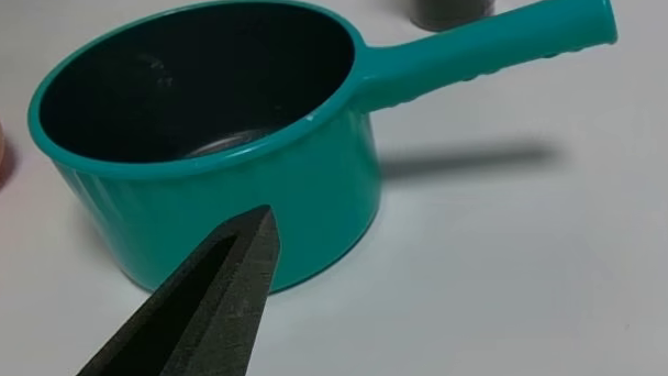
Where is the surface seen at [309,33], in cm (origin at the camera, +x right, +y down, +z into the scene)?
(-0.9, -6.6, 32.9)

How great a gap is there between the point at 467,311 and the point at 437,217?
57 millimetres

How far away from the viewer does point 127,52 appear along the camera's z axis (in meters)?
0.339

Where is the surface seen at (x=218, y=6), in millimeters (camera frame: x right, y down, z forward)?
(-48, -79, 343)

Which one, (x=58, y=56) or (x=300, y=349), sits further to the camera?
(x=58, y=56)

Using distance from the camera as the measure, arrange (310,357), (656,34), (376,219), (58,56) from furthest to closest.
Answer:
(58,56)
(656,34)
(376,219)
(310,357)

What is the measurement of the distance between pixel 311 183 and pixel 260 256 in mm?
135

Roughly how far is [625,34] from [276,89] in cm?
20.6

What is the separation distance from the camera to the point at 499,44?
269 millimetres

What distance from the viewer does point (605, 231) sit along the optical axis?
28.2 cm

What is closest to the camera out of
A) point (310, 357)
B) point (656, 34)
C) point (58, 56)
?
point (310, 357)

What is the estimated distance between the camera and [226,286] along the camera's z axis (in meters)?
0.116

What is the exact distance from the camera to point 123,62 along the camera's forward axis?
0.339 metres

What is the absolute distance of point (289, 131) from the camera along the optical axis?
10.01 inches

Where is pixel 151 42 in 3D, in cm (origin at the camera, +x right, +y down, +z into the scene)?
(-7.7, -6.2, 34.4)

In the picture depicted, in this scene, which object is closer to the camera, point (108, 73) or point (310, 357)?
point (310, 357)

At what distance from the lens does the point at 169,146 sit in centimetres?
36.1

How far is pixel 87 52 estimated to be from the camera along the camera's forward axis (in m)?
0.327

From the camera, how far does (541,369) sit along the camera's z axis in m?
0.236

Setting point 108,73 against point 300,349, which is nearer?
point 300,349

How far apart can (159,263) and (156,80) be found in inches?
4.06

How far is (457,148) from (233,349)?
243 millimetres

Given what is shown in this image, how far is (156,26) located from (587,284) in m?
0.217
